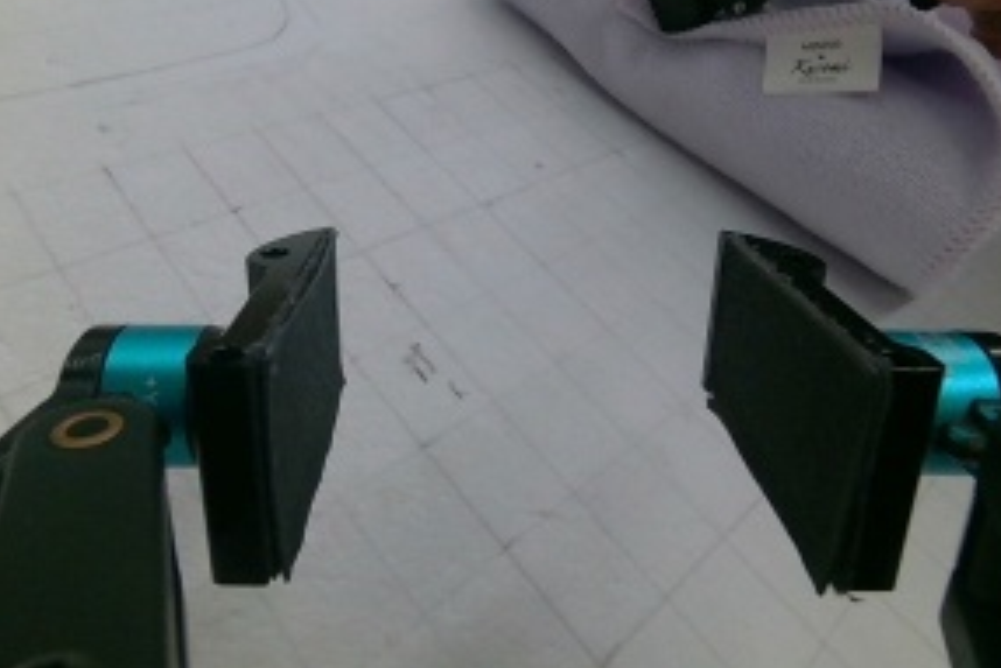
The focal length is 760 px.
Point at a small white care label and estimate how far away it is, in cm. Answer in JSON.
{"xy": [820, 61], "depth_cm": 20.9}
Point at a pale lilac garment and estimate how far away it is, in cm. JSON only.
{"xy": [901, 169], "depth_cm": 20.2}
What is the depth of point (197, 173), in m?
0.181
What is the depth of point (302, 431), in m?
0.082
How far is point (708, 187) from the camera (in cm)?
23.9
